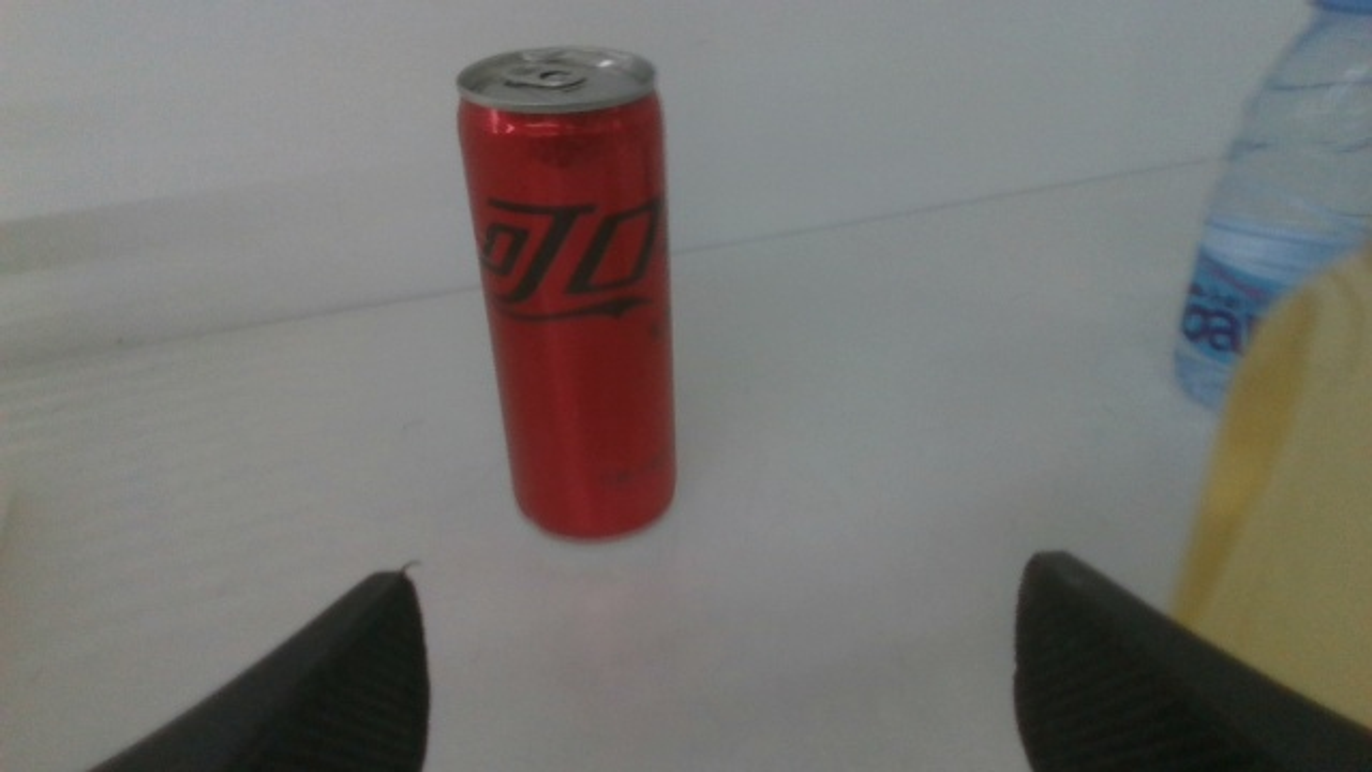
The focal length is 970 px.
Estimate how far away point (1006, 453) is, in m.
0.368
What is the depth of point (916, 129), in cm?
54.7
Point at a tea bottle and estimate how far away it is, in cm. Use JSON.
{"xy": [1287, 515], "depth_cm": 18.8}
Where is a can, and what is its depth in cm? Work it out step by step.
Position in the image: (571, 290)
Edges: (486, 304), (667, 281)
Apparent size = √((667 − 486)² + (304 − 281)²) = 182 px
Physical size ≈ 5.2 cm
Distance = focal length × physical size / apparent size = 970 × 5.2 / 182 = 27.7 cm
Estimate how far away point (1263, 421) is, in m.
0.198
